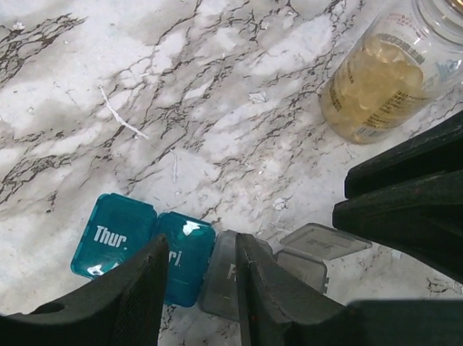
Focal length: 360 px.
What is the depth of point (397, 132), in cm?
22.6
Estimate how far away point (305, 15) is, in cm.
24.2
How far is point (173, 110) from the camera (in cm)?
20.6
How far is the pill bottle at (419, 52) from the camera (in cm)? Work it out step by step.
Real size ≈ 4.8 cm
Edges: (383, 10), (449, 87)
Size in the image = √((449 - 383)² + (87 - 10)²) = 101 px
Depth = focal length · real size / size in the image = 360 · 4.8 / 101 = 17.1 cm
